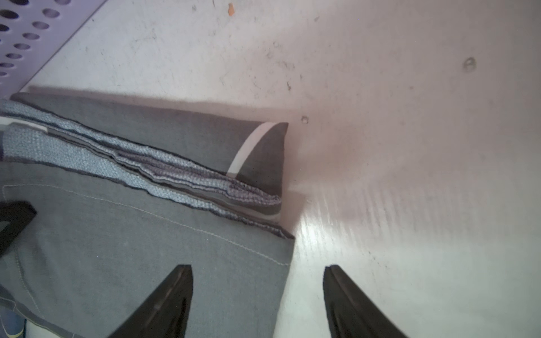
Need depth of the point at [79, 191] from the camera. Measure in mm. About 163 millimetres
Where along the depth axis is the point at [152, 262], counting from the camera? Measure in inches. About 6.2 inches
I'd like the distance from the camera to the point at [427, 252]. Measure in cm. About 11.2 centimetres
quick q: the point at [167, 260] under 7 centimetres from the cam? No
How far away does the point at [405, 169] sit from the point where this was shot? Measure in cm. About 10.8 centimetres
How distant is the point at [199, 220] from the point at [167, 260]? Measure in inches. About 1.9 inches
